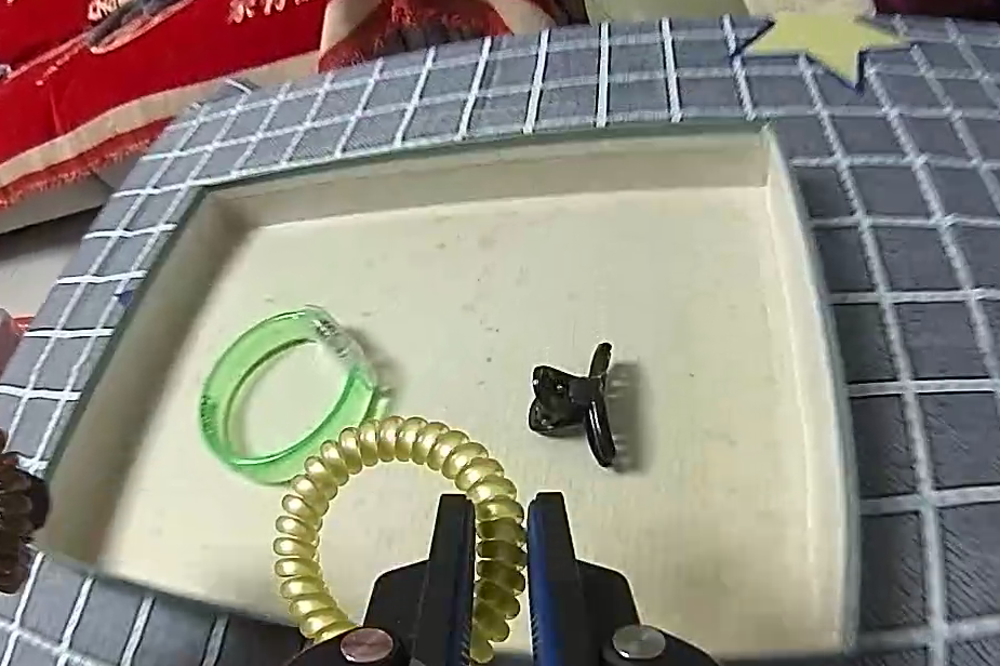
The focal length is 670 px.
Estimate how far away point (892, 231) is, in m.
0.244
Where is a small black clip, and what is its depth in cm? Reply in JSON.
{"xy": [569, 403], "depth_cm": 21.8}
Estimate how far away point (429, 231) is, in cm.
30.6
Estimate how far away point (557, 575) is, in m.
0.088
